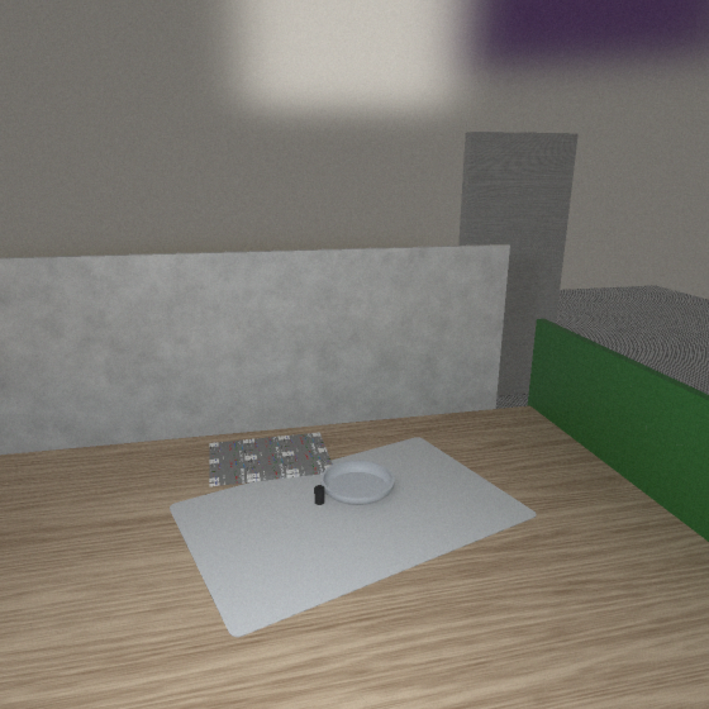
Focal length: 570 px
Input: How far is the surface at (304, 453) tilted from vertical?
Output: About 90°.
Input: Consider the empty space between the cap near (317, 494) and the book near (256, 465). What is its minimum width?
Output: About 8.4 cm.
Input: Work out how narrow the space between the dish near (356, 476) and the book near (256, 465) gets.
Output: About 0.7 cm.
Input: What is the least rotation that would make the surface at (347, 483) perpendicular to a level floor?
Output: About 90°.
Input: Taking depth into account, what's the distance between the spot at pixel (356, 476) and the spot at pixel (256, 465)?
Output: About 18.9 cm.
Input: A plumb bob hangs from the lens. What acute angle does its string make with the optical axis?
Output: About 72°.
